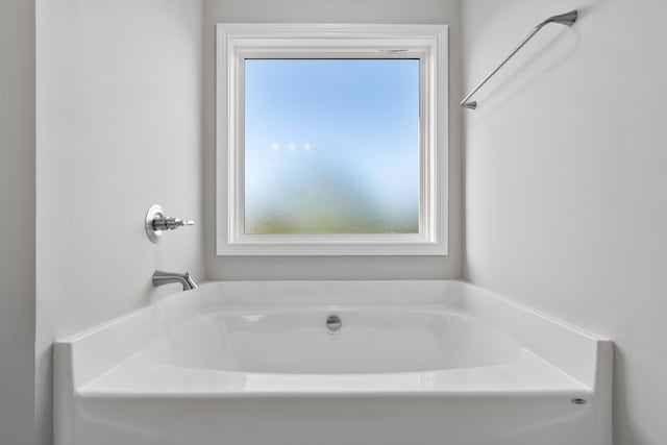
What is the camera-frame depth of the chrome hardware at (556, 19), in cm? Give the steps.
Edges: (460, 105), (573, 9)
Real size across the view ≈ 36.3 cm
Size in pixels = √((573 - 460)² + (105 - 9)²) = 148 px
Focal length ≈ 410 px
Distance from the camera = focal length · real size / size in pixels = 410 · 36.3 / 148 = 100.6 cm
